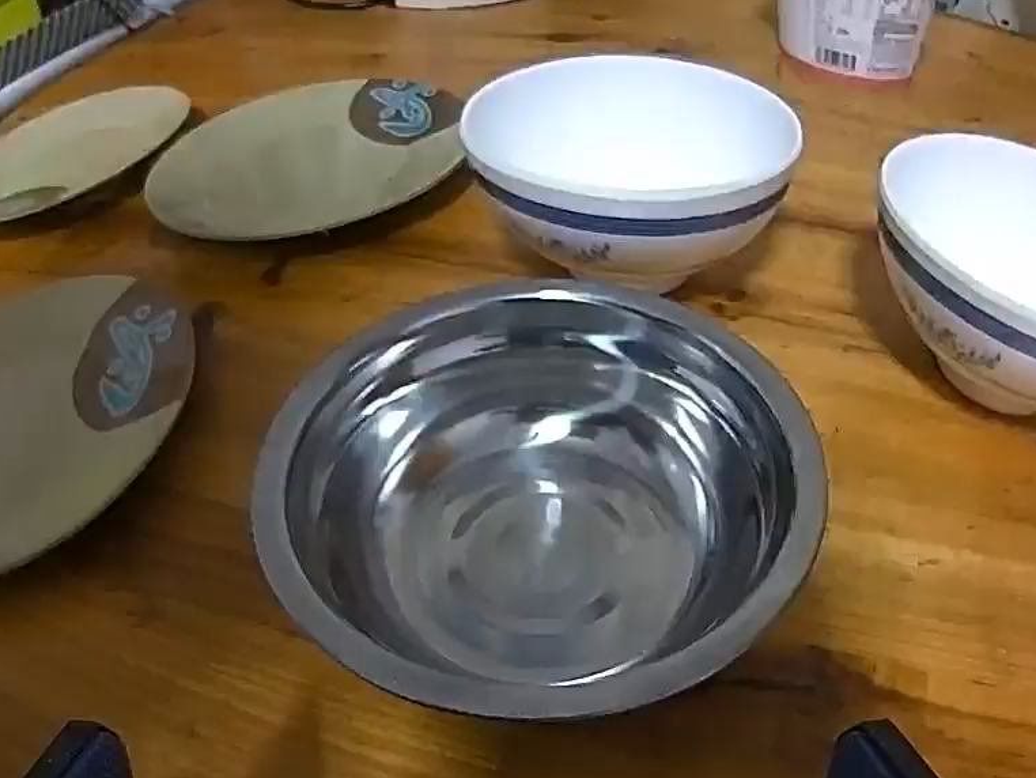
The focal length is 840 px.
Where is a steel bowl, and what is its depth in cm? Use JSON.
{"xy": [540, 499], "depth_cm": 22.0}
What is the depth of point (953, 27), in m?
0.496
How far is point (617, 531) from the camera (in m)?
0.211
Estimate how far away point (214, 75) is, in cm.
48.0
